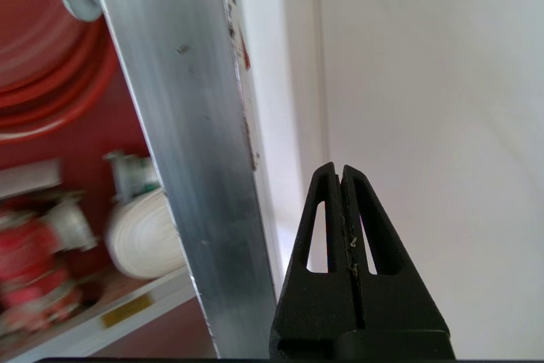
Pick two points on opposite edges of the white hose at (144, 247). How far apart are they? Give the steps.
Actual size ≈ 16.5 cm
Edge pixels: (129, 203), (154, 277)
Size in the image = √((154 − 129)² + (277 − 203)²) = 78 px
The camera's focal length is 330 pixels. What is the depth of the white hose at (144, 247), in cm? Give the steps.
Distance from the camera = focal length × actual size ÷ size in the image = 330 × 16.5 ÷ 78 = 69.8 cm
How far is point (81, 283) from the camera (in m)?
0.71
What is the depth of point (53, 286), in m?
0.60
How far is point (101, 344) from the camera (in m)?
0.63
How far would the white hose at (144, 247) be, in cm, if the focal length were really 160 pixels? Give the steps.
Distance from the camera = focal length × actual size ÷ size in the image = 160 × 16.5 ÷ 78 = 33.8 cm
